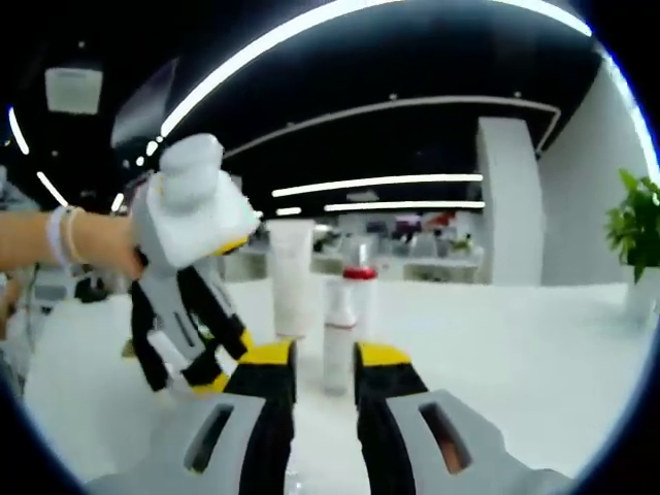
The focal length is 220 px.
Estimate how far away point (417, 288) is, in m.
0.80
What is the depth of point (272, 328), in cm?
38.6
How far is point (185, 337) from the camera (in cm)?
11.4
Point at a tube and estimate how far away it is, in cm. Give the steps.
Location: (290, 258)
Edges: (273, 279), (311, 277)
Size in the image = √((311 - 273)² + (279 - 277)²) = 38 px
True size ≈ 5.0 cm
Distance = focal length · true size / size in the image = 220 · 5.0 / 38 = 28.9 cm
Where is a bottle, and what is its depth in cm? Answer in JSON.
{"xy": [340, 320], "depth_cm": 18.9}
